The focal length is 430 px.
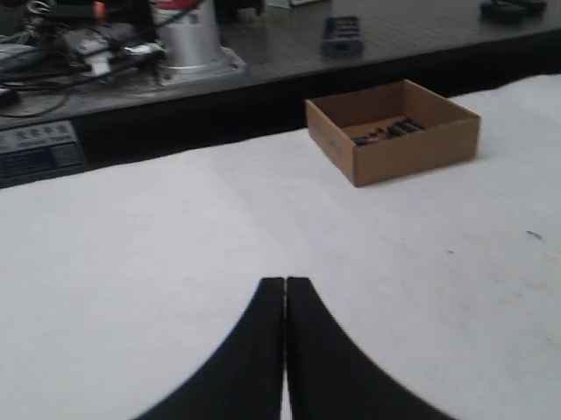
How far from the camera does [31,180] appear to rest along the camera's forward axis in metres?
0.619

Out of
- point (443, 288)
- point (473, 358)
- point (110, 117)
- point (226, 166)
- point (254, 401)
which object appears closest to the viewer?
point (254, 401)

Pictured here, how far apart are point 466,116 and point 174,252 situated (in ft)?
1.144

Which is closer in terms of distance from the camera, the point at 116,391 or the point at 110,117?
the point at 116,391

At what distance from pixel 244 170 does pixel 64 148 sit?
0.272 metres

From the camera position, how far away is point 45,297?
37.2cm

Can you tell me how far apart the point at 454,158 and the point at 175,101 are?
377mm

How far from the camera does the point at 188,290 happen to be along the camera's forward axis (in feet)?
1.187

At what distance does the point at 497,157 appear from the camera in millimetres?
496

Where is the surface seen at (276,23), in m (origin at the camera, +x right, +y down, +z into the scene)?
(-0.010, -0.368, 0.950)

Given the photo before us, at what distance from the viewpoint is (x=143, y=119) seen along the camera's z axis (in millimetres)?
614

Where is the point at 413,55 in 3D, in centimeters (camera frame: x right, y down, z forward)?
(20.4, -21.1, 67.4)

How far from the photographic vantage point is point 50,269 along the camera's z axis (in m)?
0.401

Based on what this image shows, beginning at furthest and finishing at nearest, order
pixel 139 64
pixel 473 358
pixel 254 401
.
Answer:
pixel 139 64
pixel 473 358
pixel 254 401

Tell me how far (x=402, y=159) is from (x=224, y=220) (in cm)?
20.2

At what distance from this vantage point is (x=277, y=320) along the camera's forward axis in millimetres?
92

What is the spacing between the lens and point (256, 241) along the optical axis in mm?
407

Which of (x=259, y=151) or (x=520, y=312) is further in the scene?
(x=259, y=151)

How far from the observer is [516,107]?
606mm

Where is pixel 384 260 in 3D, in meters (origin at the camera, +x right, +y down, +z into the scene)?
(0.088, 0.059, 0.370)

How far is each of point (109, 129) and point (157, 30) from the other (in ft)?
0.543

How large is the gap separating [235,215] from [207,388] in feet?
1.252
